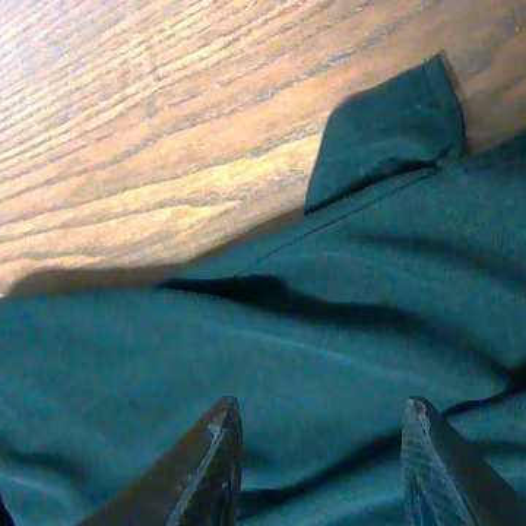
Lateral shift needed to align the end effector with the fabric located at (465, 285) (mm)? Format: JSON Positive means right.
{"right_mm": 63}

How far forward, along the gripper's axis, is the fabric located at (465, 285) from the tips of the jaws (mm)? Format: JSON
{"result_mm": 116}

